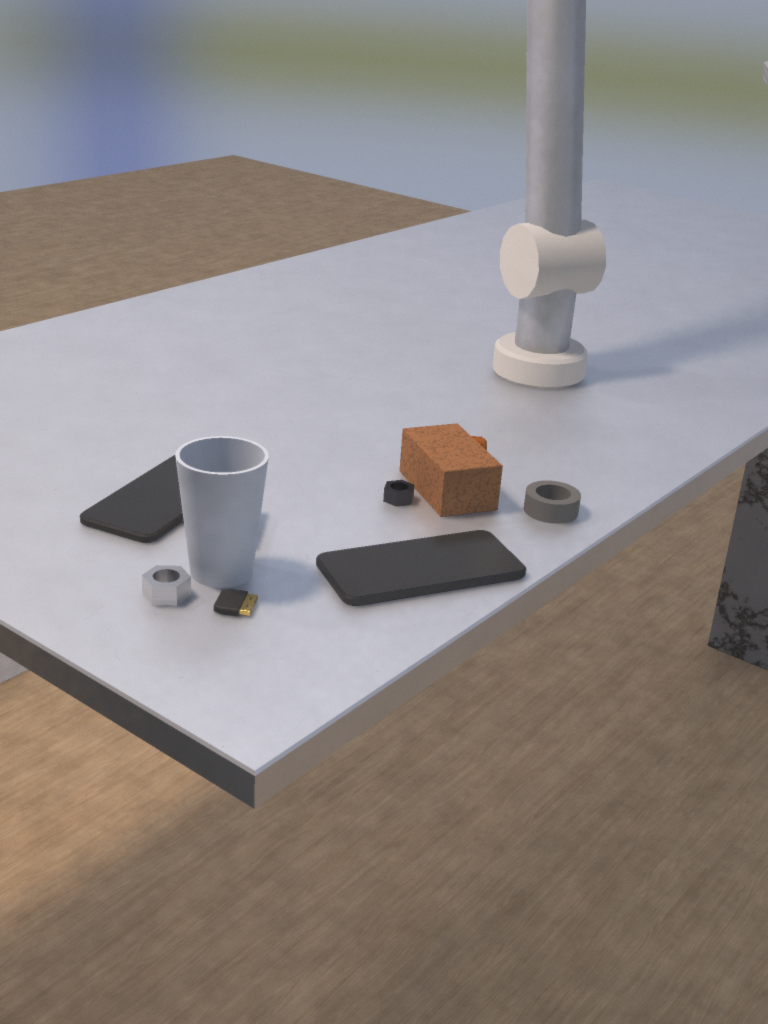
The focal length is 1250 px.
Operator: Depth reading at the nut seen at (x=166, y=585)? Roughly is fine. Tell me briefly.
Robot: Maybe 37 inches.
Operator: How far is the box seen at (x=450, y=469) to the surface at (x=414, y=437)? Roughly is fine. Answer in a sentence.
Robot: It's about 3 inches.
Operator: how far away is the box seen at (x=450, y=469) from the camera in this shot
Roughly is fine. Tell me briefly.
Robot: Somewhere near 43 inches.
